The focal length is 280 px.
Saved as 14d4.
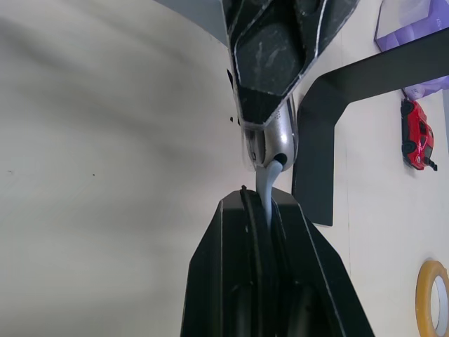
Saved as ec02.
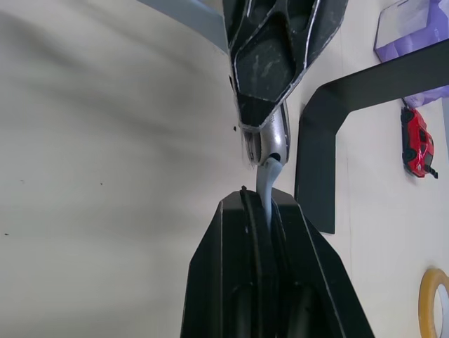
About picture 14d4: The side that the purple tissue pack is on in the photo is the right.
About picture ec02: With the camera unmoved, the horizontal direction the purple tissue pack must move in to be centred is left.
